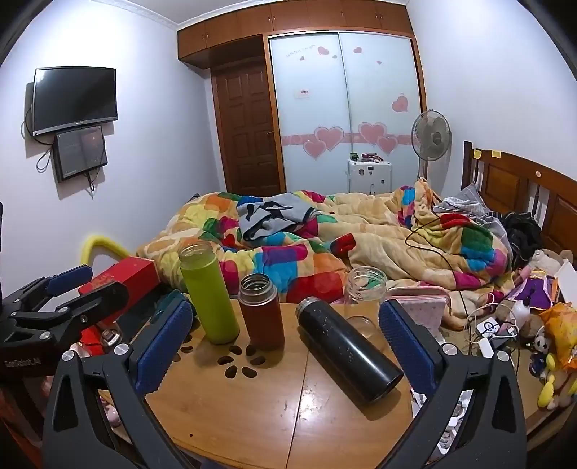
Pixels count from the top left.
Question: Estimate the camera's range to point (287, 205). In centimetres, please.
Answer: The distance between the lens and point (287, 205) is 101.1 centimetres.

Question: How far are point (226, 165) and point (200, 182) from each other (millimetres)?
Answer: The vector from point (226, 165) to point (200, 182) has a length of 567 millimetres.

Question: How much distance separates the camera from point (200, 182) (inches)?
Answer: From the viewpoint of this photo, point (200, 182) is 97.6 inches away.

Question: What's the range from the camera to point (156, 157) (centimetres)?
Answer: From the viewpoint of this photo, point (156, 157) is 169.8 centimetres away.

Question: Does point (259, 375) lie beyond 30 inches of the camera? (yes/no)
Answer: No.

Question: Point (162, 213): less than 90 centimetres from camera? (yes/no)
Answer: No.

